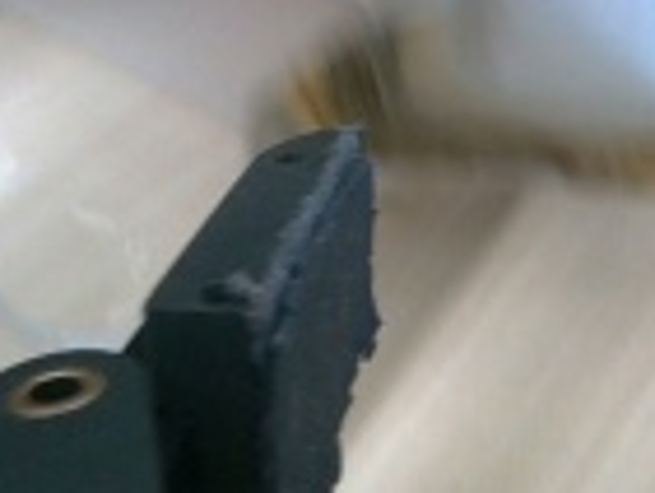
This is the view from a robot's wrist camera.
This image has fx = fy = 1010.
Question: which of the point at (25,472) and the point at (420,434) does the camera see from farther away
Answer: Out of the point at (25,472) and the point at (420,434), the one further from the camera is the point at (420,434).

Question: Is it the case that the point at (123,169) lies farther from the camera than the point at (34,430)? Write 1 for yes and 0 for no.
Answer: 1

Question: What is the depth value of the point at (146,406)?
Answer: From the look of it, the point at (146,406) is 7.0 cm from the camera.

